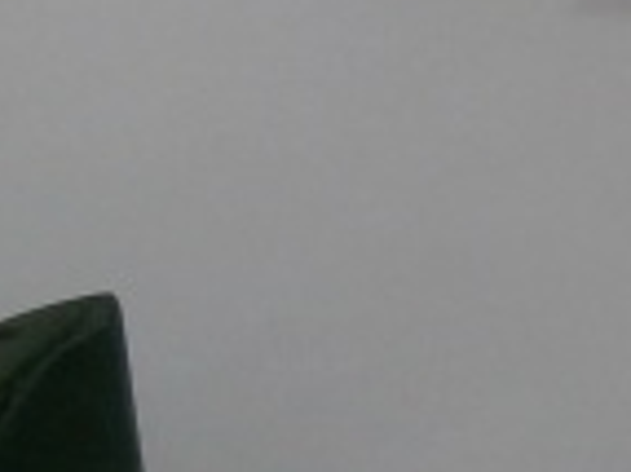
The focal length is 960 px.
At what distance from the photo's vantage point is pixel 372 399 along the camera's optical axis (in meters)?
0.20

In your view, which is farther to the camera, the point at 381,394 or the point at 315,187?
the point at 315,187

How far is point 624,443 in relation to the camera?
0.602 ft

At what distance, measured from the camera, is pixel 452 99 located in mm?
307

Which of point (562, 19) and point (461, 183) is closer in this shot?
point (461, 183)

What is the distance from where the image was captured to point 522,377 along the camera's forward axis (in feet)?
0.66

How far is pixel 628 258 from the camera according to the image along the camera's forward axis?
0.765ft

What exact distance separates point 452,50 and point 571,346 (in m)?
0.16

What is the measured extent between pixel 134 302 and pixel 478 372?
0.268 ft

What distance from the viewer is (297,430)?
0.635 feet

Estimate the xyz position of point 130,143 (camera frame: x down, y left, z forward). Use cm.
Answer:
(-2.6, 5.1, 29.2)

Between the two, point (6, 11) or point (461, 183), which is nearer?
point (461, 183)

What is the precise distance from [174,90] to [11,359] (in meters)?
0.24

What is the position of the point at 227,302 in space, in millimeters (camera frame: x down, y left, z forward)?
(15, 19, 229)

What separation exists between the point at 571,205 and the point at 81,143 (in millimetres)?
141

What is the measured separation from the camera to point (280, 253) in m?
0.24

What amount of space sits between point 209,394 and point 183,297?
34 millimetres

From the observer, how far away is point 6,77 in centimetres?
33.0

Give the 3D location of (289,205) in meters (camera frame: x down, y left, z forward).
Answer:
(-0.008, 0.006, 0.260)

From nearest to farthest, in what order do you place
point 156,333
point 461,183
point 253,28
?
point 156,333
point 461,183
point 253,28

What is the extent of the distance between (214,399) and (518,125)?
0.14m

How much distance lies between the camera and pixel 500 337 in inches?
8.33

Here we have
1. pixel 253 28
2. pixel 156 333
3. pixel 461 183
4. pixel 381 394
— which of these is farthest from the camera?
pixel 253 28
